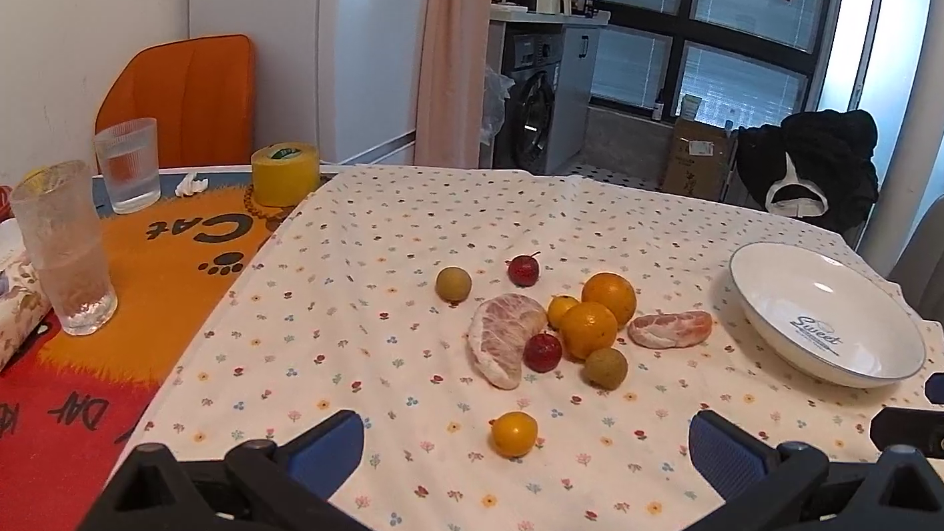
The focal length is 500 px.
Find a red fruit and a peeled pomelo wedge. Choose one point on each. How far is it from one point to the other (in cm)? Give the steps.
Red fruit: at (542, 352), depth ≈ 32.3 cm
Peeled pomelo wedge: at (502, 325), depth ≈ 33.7 cm
Gap across the image ≈ 3.2 cm
Depth gap = 33.7 − 32.3 = 1.4 cm
Straight-line distance = √(gap across the image² + depth gap²) = √(3.2² + 1.4²) = 3.5 cm
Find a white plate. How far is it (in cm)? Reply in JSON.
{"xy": [828, 319], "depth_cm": 42.1}
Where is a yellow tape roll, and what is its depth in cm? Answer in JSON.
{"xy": [283, 169], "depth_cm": 47.0}
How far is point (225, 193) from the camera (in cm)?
50.2
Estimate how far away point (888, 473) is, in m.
0.070
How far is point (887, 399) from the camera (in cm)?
33.6
